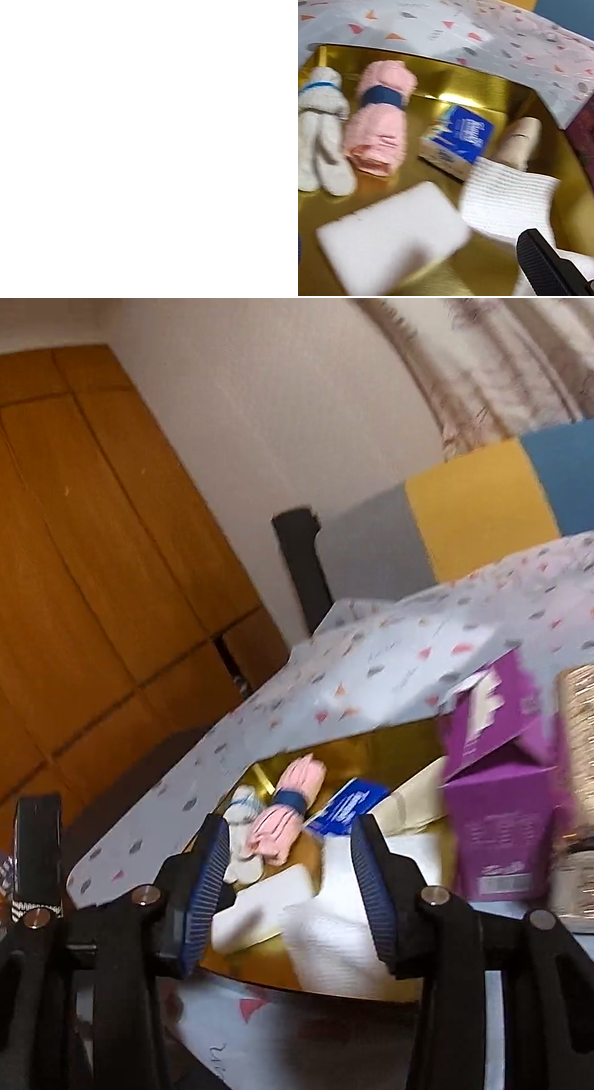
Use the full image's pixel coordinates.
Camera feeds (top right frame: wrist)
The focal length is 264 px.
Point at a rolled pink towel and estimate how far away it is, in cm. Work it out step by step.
Position in the image: (381, 119)
Edge pixels: (354, 113), (406, 121)
Size in pixels = sqrt((406 - 354)**2 + (121 - 113)**2) = 53 px
Physical size ~ 4.4 cm
Depth = focal length * physical size / size in pixels = 264 * 4.4 / 53 = 21.9 cm
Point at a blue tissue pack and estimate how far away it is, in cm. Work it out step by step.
Position in the image: (456, 138)
Edge pixels: (432, 126), (481, 155)
Size in pixels = sqrt((481 - 432)**2 + (155 - 126)**2) = 57 px
Physical size ~ 5.0 cm
Depth = focal length * physical size / size in pixels = 264 * 5.0 / 57 = 23.2 cm
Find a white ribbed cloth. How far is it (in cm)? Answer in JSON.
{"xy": [505, 201], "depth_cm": 20.8}
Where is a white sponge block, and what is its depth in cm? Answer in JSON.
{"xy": [394, 249], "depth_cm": 16.0}
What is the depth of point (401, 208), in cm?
18.2
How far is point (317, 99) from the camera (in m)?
0.205
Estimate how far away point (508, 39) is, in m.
0.649
